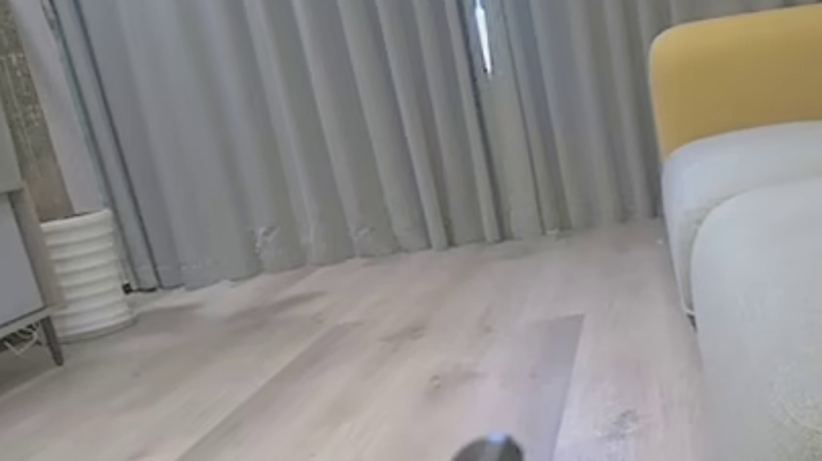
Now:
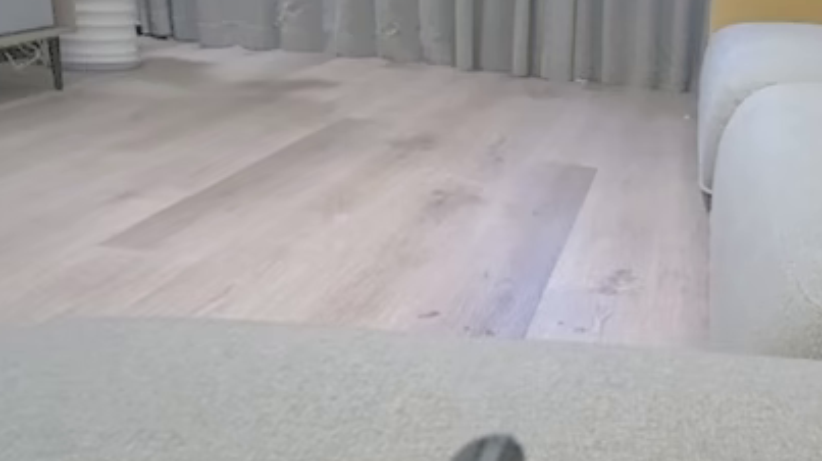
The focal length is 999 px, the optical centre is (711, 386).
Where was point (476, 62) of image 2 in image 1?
[450, 239]
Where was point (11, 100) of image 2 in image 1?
[16, 387]
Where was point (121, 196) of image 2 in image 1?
[132, 457]
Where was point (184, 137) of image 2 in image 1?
[184, 383]
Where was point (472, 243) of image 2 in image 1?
[476, 421]
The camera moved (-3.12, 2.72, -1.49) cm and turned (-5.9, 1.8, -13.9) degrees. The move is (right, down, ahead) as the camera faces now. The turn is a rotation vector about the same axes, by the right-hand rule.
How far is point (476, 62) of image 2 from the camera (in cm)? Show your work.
In image 1: (450, 239)
Lens distortion: small
With the camera's turn undone = (450, 239) rotated by (5.9, -1.8, 13.9) degrees = (467, 66)
Shift in x = 467 − 476 = -9 px, too small to triangulate
Depth by eye ≈ 357.9 cm
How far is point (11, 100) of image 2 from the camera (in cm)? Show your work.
In image 1: (16, 387)
Lens distortion: too large to triangulate
Depth by eye ≈ 240.4 cm
